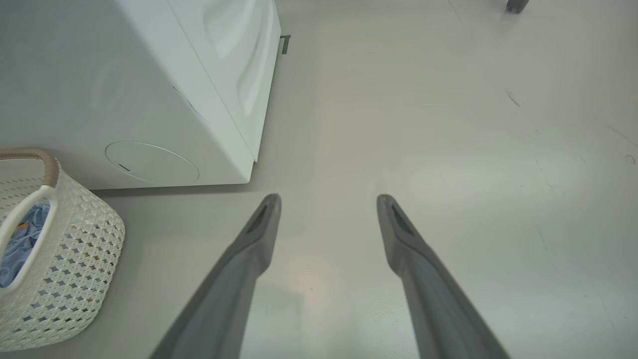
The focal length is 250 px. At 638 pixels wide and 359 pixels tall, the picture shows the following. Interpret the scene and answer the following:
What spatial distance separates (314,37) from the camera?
625 mm

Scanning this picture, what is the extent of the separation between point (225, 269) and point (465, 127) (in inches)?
19.57

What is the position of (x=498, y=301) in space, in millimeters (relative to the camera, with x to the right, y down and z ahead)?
(229, 135, 306)

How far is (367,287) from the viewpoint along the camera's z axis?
1.077 ft

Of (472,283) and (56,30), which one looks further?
(472,283)

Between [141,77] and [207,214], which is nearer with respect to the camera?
[141,77]

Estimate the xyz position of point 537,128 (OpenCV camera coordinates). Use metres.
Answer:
(0.394, -0.119, 0.430)

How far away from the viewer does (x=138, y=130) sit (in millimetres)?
274

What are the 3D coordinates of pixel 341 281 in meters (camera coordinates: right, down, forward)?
(0.031, 0.117, 0.334)

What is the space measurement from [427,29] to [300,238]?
0.607m

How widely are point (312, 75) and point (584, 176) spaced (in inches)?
20.91

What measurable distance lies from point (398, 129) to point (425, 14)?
0.418 meters

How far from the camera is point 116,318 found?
13.05 inches

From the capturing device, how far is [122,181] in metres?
0.378

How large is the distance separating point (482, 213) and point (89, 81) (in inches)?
19.44

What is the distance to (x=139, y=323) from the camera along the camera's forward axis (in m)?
0.327

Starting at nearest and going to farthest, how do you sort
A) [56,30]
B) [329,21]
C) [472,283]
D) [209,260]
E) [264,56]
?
[56,30]
[472,283]
[209,260]
[264,56]
[329,21]

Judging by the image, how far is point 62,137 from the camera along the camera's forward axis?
0.924 ft

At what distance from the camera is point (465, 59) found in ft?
1.763

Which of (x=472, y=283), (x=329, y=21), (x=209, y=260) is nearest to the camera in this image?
(x=472, y=283)

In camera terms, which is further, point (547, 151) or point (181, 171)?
point (547, 151)

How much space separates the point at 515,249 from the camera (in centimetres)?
33.4

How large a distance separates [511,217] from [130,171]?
0.556 m
